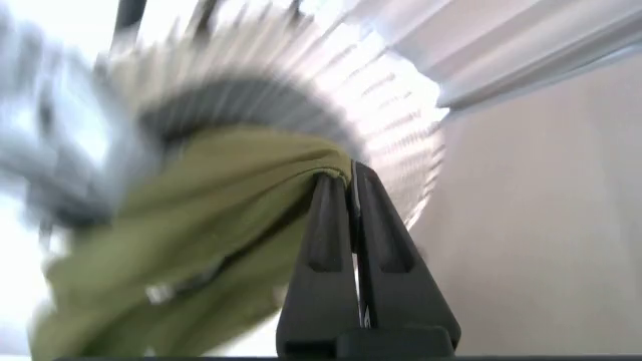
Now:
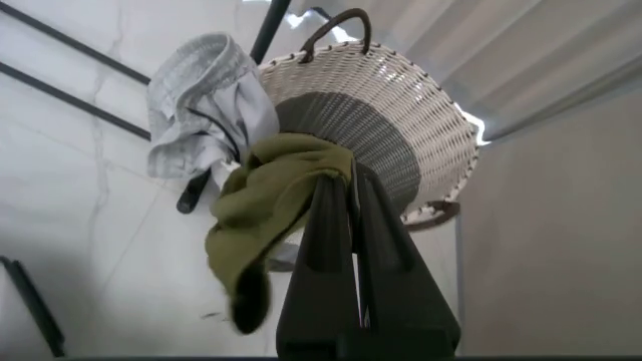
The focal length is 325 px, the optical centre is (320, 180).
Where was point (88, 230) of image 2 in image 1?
out of view
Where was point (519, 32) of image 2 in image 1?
out of view
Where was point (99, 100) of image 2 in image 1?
out of view
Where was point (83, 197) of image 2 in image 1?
out of view
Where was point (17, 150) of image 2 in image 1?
out of view
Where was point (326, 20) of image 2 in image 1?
out of view
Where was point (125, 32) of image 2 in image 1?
out of view
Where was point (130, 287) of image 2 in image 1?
out of view
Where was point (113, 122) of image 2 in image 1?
out of view
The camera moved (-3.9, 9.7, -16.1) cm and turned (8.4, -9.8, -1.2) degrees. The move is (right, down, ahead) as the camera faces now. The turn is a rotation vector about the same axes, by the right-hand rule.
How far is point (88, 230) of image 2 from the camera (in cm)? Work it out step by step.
Match in image 1: out of view, so can't triangulate
Depth by eye: about 66.7 cm
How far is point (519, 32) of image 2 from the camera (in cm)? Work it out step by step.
Match in image 1: out of view, so can't triangulate
Depth by eye: about 106.8 cm
